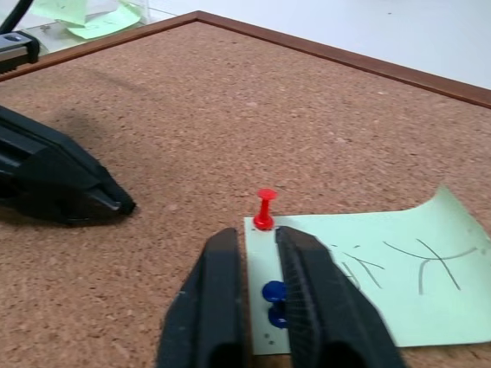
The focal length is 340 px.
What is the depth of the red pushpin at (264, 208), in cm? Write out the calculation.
Physical size ~ 1.4 cm
Edge pixels: (263, 230), (266, 189)
Size in pixels = sqrt((266 - 263)**2 + (230 - 189)**2) = 41 px
Depth = focal length * physical size / size in pixels = 340 * 1.4 / 41 = 11.6 cm
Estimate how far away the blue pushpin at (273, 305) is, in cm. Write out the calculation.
Physical size ~ 1.2 cm
Edge pixels: (273, 280), (274, 325)
Size in pixels = sqrt((274 - 273)**2 + (325 - 280)**2) = 45 px
Depth = focal length * physical size / size in pixels = 340 * 1.2 / 45 = 9.1 cm
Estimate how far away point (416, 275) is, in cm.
10.3
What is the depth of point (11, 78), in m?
0.222
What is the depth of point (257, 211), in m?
0.125
